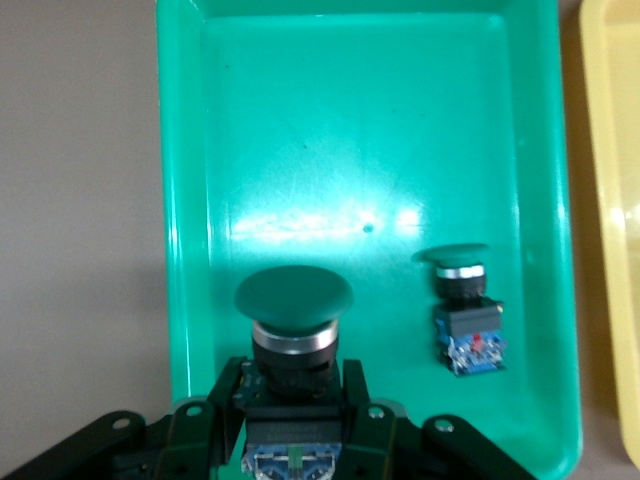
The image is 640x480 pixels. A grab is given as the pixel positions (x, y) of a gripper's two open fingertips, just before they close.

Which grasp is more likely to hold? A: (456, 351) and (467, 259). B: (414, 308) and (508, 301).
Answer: B

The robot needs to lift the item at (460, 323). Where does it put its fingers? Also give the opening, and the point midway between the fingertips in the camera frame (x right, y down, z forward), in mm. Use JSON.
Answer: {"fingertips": [[412, 308], [511, 304]], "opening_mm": 68, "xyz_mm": [93, 43, 257]}

